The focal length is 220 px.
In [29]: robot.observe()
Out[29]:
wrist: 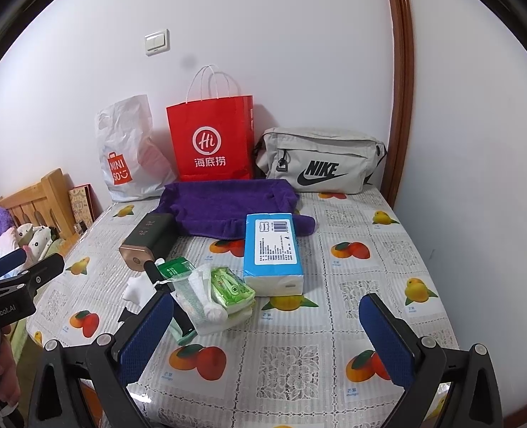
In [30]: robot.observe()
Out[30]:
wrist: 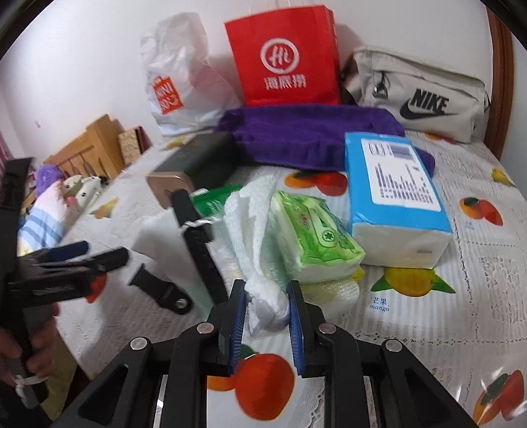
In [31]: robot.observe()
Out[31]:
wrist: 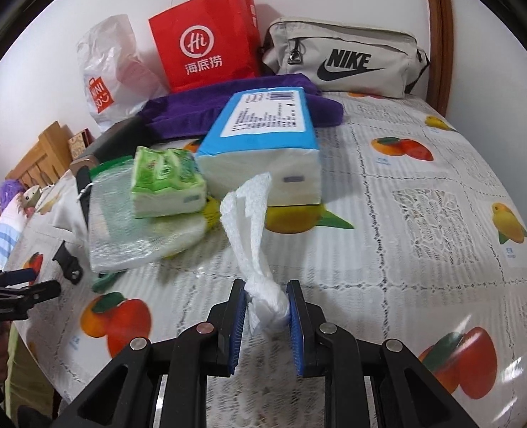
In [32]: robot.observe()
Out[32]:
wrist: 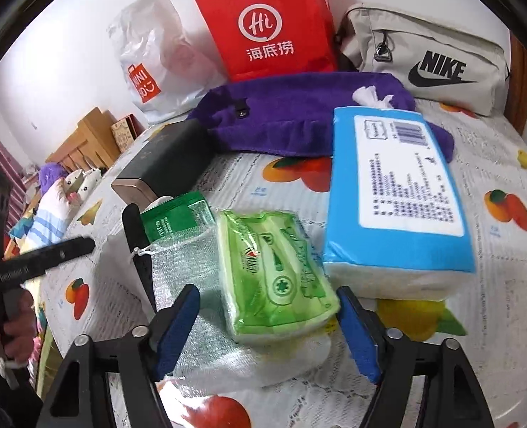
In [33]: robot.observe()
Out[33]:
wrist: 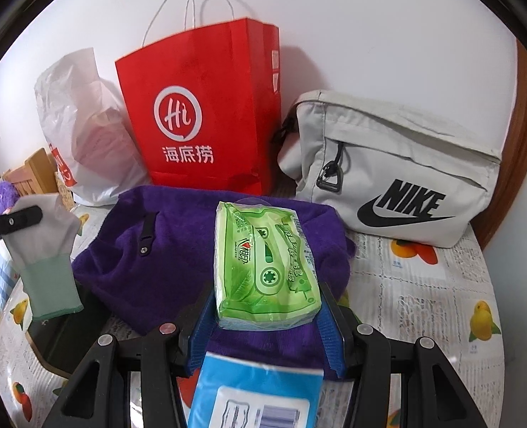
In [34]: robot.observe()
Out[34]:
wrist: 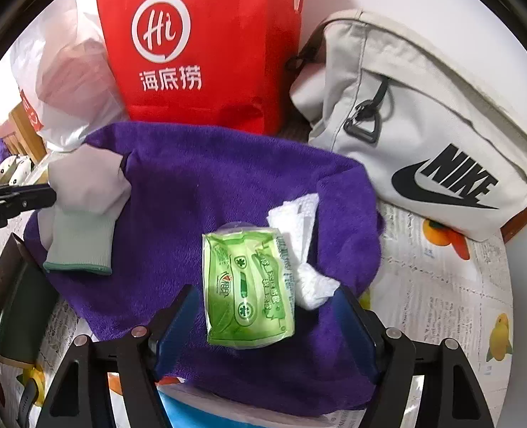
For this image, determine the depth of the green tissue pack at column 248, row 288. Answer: About 12.1 cm.
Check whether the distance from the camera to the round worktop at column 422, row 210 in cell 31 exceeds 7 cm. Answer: Yes.
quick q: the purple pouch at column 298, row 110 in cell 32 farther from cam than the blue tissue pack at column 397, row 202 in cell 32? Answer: Yes.
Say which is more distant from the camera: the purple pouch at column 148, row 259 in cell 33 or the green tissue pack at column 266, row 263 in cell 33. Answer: The purple pouch is further away.
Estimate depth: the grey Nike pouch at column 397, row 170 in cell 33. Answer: 22.2 cm or so.
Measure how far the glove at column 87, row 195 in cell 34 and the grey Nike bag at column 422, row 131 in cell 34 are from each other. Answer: Approximately 30.3 cm.
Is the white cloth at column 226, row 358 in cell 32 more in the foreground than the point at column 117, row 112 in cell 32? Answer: Yes.
